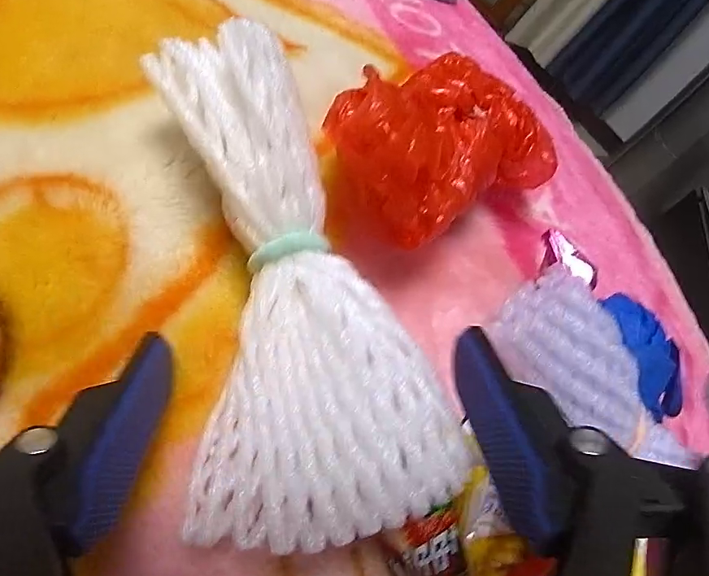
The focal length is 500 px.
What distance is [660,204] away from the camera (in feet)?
5.562

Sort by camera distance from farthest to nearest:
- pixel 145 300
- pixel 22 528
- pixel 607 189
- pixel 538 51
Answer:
1. pixel 538 51
2. pixel 607 189
3. pixel 145 300
4. pixel 22 528

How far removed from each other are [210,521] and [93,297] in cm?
6.3

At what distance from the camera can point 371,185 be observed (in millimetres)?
143

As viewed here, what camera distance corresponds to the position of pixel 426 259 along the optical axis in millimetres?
189

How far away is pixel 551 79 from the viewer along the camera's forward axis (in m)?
1.929

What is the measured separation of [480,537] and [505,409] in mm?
75

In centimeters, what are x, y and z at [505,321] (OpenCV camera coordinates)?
(5.1, 1.2, 16.5)

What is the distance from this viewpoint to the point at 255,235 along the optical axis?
12.5cm

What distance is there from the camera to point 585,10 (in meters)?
1.593

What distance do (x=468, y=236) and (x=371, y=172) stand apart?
0.280 ft

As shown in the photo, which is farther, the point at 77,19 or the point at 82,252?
the point at 77,19

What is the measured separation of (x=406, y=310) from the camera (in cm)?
17.2

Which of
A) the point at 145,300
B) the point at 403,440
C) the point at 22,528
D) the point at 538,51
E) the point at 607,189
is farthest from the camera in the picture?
the point at 538,51

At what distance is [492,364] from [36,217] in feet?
0.395

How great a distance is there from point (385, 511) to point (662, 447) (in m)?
0.131

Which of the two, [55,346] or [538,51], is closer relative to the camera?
[55,346]

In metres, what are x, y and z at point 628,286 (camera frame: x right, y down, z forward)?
(0.170, 0.004, 0.277)

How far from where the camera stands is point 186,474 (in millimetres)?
109

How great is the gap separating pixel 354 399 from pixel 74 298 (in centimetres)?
7.3

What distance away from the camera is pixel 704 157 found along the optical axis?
1502mm

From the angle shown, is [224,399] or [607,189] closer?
[224,399]

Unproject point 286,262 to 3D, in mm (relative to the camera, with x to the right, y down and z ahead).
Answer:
(-17, -6, 122)
